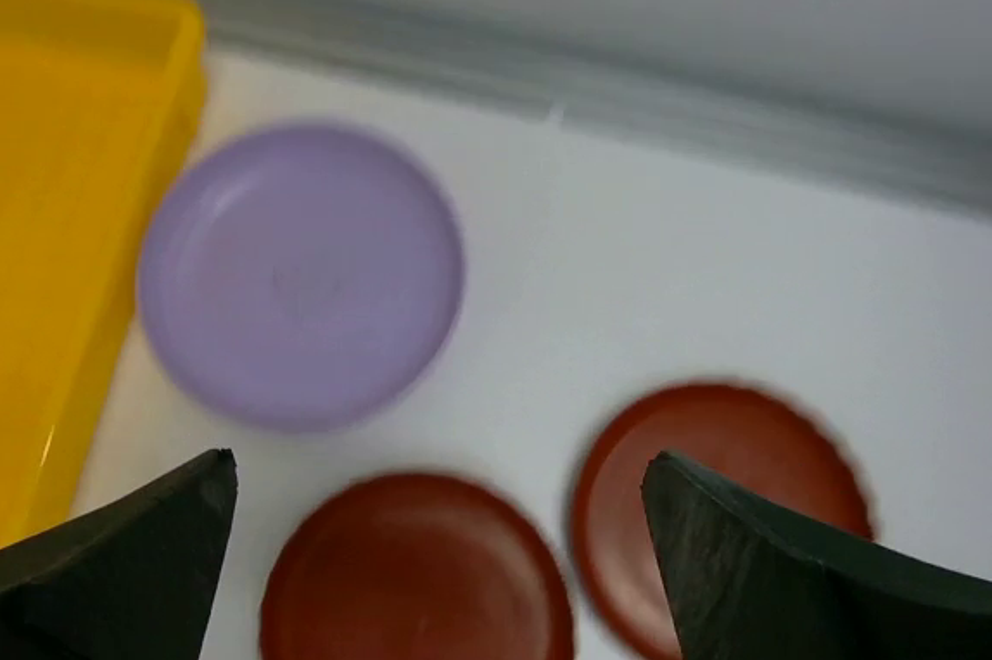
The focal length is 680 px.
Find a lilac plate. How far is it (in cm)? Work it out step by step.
Pixel: (303, 268)
Opposite edges: (156, 217), (447, 333)
Size in the image = sqrt((447 - 156)**2 + (333 - 217)**2) = 313 px
True size ~ 20.1 cm
Depth = focal length * true size / size in the image = 680 * 20.1 / 313 = 43.7 cm
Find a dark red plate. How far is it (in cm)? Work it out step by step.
Pixel: (417, 641)
Opposite edges: (261, 621), (572, 621)
Size in the image = 572 - 261 = 311 px
True size ~ 17.7 cm
Depth = focal length * true size / size in the image = 680 * 17.7 / 311 = 38.7 cm
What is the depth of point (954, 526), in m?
0.41
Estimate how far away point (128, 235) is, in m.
0.40
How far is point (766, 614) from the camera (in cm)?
9.3
